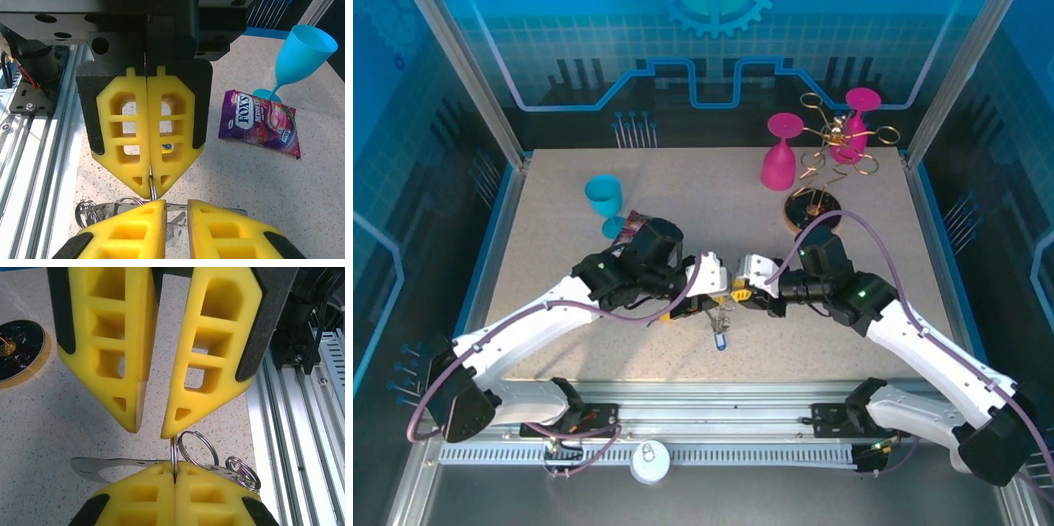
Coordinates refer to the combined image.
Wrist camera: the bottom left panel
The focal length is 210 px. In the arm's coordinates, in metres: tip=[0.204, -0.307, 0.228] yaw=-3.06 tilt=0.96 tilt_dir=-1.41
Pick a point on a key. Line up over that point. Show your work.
Key: at (107, 464)
Spot straight below the gripper: (193, 494)
Error right in the picture ≈ -0.125 m
Error up in the picture ≈ 0.040 m
Picture right, in the arm's axes = (cos(yaw), sin(yaw)) = (cos(-3.06), sin(-3.06)) = (-0.997, -0.082)
Picture up, in the arm's axes = (-sin(yaw), cos(yaw)) = (0.082, -0.997)
Move = error right × picture right + error up × picture up = -0.125 × (-0.997, -0.082) + 0.040 × (0.082, -0.997) = (0.128, -0.030) m
Target = tip + move = (0.204, -0.307) + (0.128, -0.030) = (0.332, -0.337) m
Distance to move = √(0.128² + (-0.030)²) = 0.131 m
Already lined up (within 0.02 m)? 0.131 ≥ 0.02, so no
